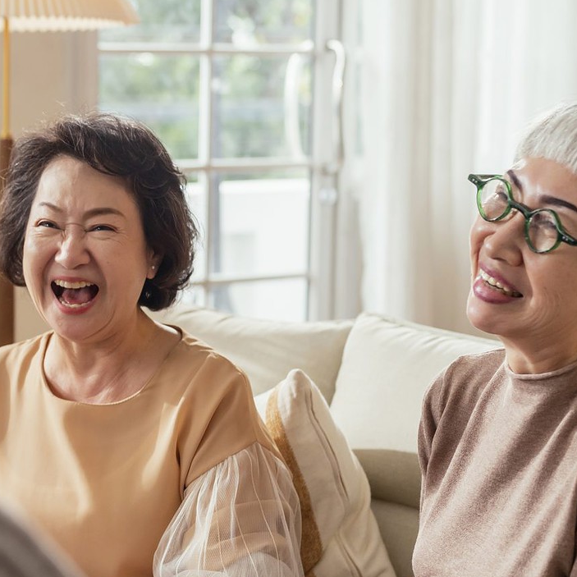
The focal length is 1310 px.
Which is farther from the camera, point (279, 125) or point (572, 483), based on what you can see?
point (279, 125)

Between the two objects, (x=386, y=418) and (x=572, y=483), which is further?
(x=386, y=418)

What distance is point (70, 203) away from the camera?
1985 mm

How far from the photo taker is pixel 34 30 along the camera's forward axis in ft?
10.3

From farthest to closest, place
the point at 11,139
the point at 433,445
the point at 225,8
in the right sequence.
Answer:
the point at 225,8 > the point at 11,139 > the point at 433,445

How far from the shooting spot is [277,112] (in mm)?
3950

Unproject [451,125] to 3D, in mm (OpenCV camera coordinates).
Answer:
(472, -473, 3849)

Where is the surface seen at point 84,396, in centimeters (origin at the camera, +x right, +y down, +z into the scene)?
(-31, 17, 198)

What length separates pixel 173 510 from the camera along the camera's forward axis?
186cm

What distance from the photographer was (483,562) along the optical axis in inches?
59.2

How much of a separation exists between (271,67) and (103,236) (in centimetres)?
204

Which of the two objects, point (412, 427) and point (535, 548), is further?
point (412, 427)

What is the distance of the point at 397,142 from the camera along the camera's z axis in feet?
12.4

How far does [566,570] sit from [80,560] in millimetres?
765

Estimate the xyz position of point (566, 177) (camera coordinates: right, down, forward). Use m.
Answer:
(0.31, -0.12, 1.49)

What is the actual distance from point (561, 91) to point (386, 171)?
0.64 metres

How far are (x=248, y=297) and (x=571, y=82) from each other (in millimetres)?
1170

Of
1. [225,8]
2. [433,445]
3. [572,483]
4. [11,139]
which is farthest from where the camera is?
[225,8]

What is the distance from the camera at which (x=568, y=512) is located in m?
1.37

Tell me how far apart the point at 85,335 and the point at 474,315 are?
68 centimetres

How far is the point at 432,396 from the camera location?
66.5 inches

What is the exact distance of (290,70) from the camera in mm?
3942

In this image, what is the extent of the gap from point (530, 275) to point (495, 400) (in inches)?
7.5
